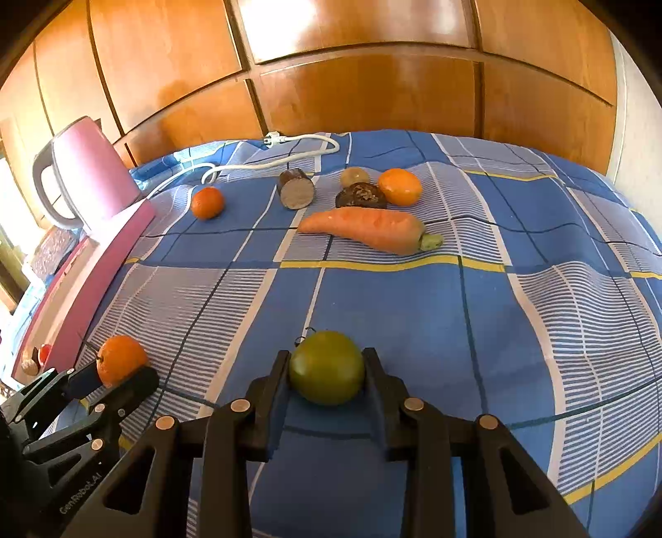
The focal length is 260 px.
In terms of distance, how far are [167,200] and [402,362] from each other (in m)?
0.36

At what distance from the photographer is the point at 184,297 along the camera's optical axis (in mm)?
176

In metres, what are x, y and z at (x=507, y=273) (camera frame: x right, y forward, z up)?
(0.120, 0.137, 0.010)

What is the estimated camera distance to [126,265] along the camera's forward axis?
22.6cm

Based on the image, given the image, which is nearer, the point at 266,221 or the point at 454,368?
the point at 454,368

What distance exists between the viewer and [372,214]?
163 mm

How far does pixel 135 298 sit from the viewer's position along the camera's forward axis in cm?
18.5

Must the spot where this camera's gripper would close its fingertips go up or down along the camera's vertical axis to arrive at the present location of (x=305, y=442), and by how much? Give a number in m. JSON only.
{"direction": "down", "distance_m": 0.029}

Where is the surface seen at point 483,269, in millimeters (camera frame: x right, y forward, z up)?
(104, 144, 12)

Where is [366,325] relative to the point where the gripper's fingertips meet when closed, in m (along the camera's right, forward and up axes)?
(0.021, 0.005, 0.016)

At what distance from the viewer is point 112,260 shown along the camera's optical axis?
21.2cm

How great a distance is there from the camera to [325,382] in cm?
9.6

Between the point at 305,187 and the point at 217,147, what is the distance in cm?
32.0

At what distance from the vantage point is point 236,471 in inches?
1.94

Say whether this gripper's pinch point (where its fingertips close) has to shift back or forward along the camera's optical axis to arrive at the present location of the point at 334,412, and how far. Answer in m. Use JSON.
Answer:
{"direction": "back", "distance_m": 0.027}

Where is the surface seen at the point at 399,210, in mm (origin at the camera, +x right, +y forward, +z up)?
(62, 199, 65)

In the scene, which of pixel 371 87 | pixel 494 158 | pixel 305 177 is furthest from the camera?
pixel 371 87

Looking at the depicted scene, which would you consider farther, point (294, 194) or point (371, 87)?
point (371, 87)

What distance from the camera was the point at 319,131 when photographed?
0.39m

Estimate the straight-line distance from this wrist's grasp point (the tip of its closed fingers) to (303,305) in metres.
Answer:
0.04

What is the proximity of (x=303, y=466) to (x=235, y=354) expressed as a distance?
0.07m

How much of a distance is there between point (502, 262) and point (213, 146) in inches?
20.00

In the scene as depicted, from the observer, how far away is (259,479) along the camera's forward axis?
0.08 m

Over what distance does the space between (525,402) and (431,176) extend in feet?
0.72

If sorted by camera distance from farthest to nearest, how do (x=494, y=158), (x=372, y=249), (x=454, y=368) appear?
1. (x=494, y=158)
2. (x=372, y=249)
3. (x=454, y=368)

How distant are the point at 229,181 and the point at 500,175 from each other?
333 mm
